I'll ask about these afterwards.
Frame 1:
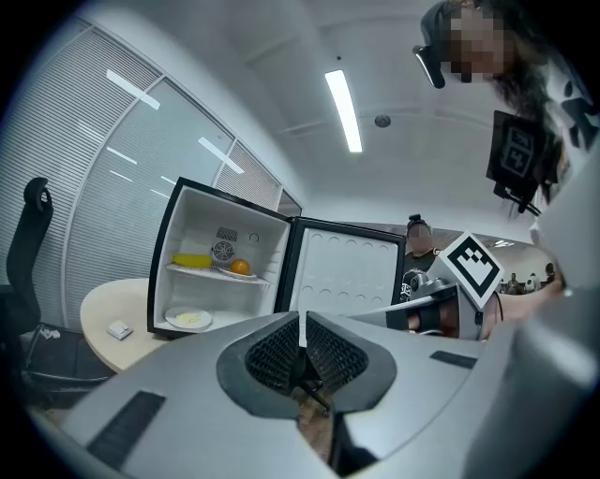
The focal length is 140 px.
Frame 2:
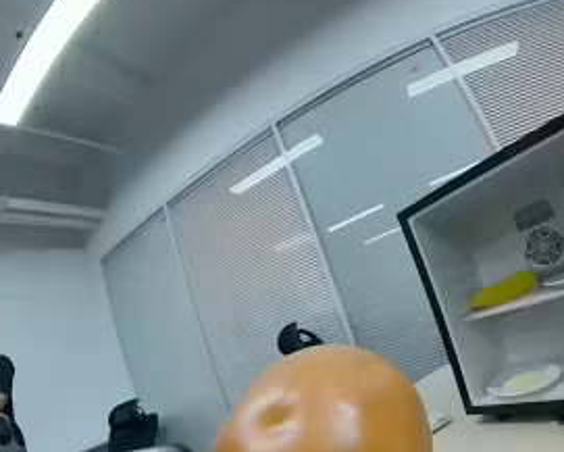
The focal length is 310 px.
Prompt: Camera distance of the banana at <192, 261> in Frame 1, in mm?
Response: Around 425 millimeters.

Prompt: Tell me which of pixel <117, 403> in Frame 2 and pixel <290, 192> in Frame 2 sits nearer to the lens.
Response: Closer: pixel <290, 192> in Frame 2

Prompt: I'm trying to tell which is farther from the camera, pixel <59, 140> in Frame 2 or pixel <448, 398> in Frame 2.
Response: Farther: pixel <59, 140> in Frame 2

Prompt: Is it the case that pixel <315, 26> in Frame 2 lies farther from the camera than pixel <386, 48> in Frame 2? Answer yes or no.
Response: Yes.

